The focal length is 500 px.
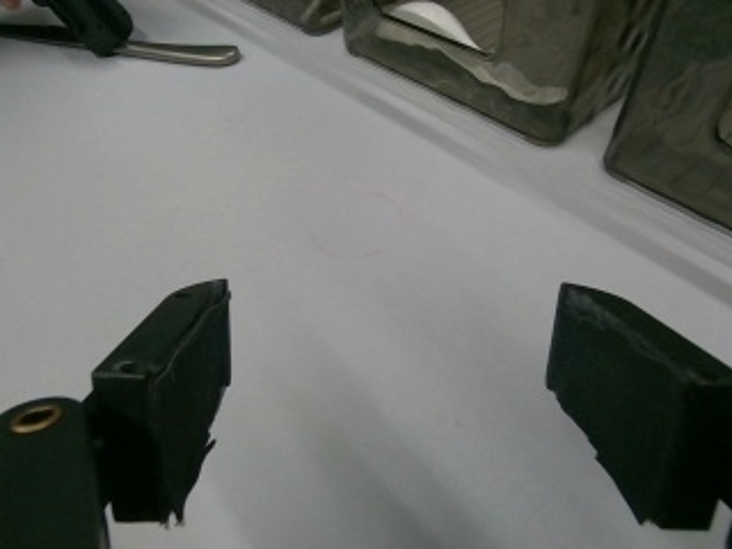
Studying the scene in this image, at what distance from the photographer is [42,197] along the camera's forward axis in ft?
0.766

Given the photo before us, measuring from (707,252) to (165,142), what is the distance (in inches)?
9.71

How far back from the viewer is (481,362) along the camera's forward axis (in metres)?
0.163

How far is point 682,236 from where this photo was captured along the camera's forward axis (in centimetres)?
19.1

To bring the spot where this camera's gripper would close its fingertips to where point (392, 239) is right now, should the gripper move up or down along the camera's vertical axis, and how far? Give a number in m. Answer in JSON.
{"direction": "up", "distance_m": 0.021}

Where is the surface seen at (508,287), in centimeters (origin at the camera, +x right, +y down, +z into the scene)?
(5.1, 0.5, 18.2)

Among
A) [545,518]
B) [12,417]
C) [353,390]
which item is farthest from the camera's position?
[353,390]

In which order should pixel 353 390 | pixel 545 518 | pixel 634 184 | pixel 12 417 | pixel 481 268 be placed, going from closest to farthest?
pixel 12 417
pixel 545 518
pixel 353 390
pixel 481 268
pixel 634 184

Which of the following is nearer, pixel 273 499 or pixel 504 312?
pixel 273 499

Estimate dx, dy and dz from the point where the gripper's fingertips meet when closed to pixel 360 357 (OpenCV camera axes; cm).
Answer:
(-0.5, 2.1, 5.4)

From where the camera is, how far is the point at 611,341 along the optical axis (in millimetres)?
82

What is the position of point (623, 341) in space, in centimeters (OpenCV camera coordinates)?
(4.0, 1.0, 7.9)

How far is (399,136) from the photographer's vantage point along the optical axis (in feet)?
0.801

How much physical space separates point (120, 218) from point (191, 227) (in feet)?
0.121

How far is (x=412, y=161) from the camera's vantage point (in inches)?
9.08

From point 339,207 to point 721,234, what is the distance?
0.146 metres

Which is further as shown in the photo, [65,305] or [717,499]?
[65,305]

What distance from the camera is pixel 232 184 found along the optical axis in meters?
0.229

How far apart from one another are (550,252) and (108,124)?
240 millimetres

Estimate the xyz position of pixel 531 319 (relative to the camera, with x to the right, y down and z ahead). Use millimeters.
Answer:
(56, 15, 173)

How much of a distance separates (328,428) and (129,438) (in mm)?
93

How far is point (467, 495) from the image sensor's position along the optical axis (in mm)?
138

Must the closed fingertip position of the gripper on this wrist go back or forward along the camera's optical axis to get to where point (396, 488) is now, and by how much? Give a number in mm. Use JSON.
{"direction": "forward", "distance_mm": 27}

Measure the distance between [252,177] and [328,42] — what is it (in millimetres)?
131

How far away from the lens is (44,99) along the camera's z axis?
0.294 metres

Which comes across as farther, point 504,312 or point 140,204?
point 140,204

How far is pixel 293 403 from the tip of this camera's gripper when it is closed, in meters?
0.063
